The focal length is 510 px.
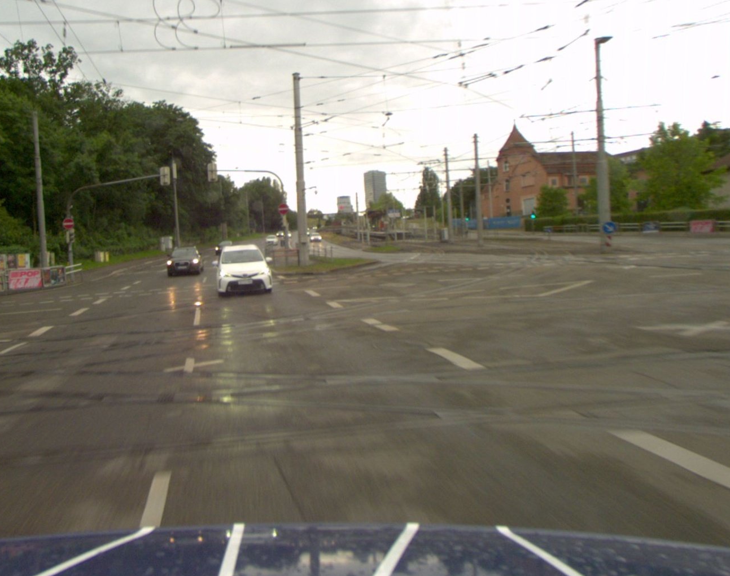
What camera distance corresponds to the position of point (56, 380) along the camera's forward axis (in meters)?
6.30

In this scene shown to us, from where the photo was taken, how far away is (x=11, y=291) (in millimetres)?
20823

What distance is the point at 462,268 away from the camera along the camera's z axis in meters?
12.1

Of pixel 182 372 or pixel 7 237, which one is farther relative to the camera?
pixel 7 237

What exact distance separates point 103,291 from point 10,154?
27.1 meters

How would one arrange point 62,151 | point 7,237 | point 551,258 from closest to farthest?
point 551,258 → point 7,237 → point 62,151

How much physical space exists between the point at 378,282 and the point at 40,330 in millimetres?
7526

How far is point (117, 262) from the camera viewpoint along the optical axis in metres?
38.8

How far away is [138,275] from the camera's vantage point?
2877 cm

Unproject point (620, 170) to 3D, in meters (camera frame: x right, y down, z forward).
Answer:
(27.29, -13.54, 66.50)

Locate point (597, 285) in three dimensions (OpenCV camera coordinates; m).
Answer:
(3.31, -0.06, 8.89)

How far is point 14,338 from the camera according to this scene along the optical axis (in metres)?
9.50

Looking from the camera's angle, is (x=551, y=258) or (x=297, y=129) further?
(x=297, y=129)

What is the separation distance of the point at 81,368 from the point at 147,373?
118 cm

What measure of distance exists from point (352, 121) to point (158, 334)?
1769 centimetres

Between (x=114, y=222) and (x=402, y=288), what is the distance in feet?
163

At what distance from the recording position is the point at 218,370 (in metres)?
7.07

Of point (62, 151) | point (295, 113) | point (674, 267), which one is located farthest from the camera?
point (62, 151)

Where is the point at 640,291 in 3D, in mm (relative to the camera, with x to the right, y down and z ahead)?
(3557, 32, 8169)

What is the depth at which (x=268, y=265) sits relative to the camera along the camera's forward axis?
13.3 metres

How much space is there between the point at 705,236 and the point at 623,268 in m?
9.89

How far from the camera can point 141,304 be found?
48.8 ft

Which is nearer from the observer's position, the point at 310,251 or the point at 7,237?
the point at 310,251
